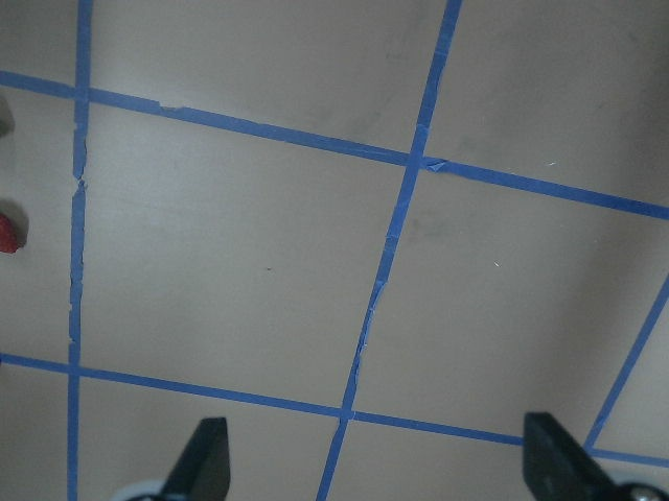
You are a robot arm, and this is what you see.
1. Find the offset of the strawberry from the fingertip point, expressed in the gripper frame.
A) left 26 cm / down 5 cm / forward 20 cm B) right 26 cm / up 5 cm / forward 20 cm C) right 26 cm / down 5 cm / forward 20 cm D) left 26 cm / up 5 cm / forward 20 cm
D
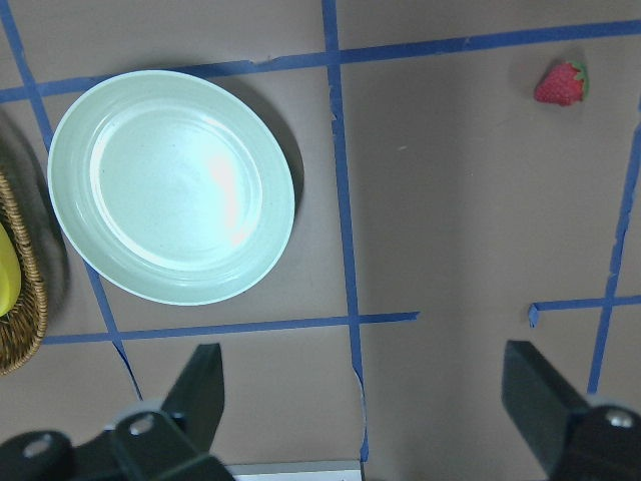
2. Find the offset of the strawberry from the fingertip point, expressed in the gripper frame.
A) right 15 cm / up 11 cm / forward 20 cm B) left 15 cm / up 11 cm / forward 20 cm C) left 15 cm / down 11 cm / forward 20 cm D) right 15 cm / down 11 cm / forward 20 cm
A
